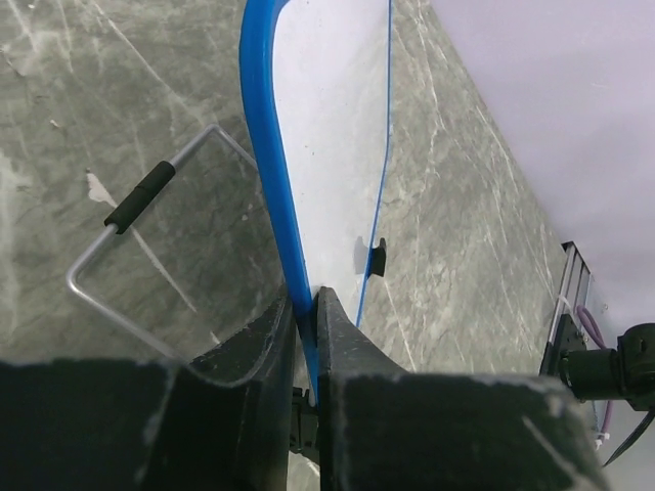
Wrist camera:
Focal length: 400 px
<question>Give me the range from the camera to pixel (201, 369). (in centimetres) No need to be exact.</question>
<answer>7 centimetres or so.</answer>
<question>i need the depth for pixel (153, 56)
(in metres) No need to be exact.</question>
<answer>I'd say 0.27 metres.</answer>
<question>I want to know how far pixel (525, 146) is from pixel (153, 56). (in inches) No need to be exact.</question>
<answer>Somewhere around 24 inches.</answer>
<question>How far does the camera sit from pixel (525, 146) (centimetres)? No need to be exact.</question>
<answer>Maybe 68 centimetres.</answer>
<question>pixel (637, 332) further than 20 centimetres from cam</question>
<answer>yep</answer>
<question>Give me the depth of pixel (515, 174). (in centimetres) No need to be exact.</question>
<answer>Close to 65 centimetres.</answer>
